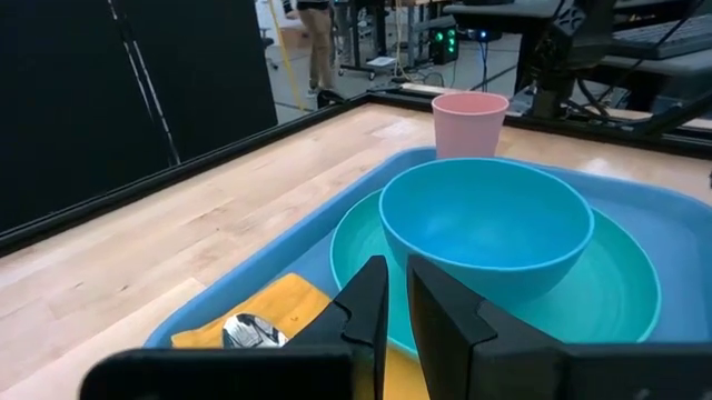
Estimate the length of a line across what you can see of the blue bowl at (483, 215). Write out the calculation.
Physical span ≈ 14.7 cm
Opposite edges: (385, 186), (577, 259)
Span in the image = √((577 - 385)² + (259 - 186)²) = 205 px
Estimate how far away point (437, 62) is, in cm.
557.0
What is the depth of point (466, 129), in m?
0.390
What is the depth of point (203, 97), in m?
2.407
